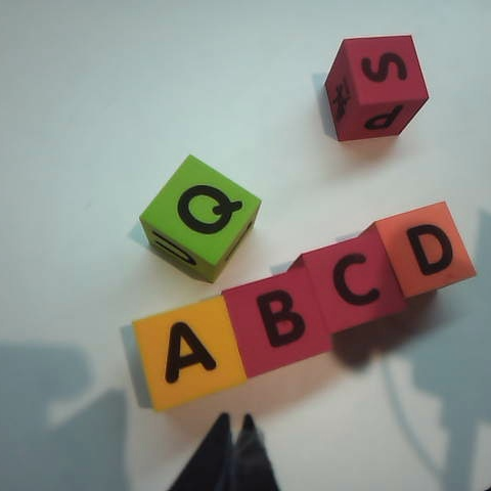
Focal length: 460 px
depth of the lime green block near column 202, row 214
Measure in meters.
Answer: It's 0.267 meters away.
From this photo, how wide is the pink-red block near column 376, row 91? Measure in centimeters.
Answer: Roughly 7.0 centimeters.
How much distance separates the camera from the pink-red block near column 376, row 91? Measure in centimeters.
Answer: 30.6 centimeters.
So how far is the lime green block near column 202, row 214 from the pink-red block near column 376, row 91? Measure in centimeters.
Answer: About 14.3 centimeters apart.
